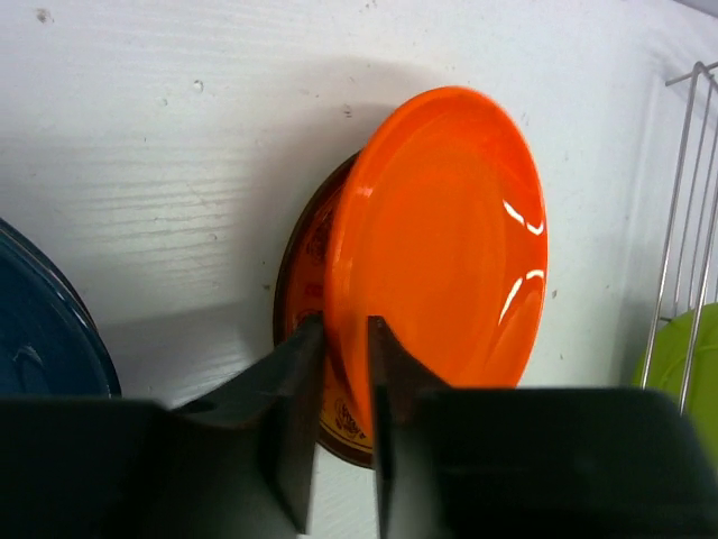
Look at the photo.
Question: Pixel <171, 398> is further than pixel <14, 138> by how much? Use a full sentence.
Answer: The depth of pixel <171, 398> minus the depth of pixel <14, 138> comes out to 32 mm.

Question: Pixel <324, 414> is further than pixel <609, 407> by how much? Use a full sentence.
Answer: The depth of pixel <324, 414> minus the depth of pixel <609, 407> comes out to 130 mm.

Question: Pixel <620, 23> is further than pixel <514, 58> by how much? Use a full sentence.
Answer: The depth of pixel <620, 23> minus the depth of pixel <514, 58> comes out to 61 mm.

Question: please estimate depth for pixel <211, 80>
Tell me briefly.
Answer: The image puts pixel <211, 80> at a depth of 152 mm.

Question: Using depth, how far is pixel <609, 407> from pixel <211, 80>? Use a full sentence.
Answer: The real-world distance between pixel <609, 407> and pixel <211, 80> is approximately 159 mm.

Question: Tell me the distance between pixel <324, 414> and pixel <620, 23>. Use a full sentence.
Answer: The real-world distance between pixel <324, 414> and pixel <620, 23> is approximately 332 mm.

